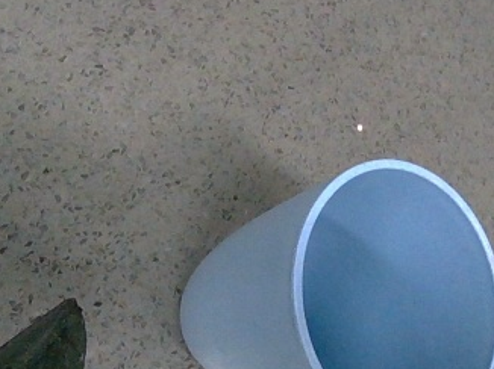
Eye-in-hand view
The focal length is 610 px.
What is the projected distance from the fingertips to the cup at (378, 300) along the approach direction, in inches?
Approximately 3.9in.
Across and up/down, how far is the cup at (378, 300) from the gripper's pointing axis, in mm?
28mm right, 68mm down.
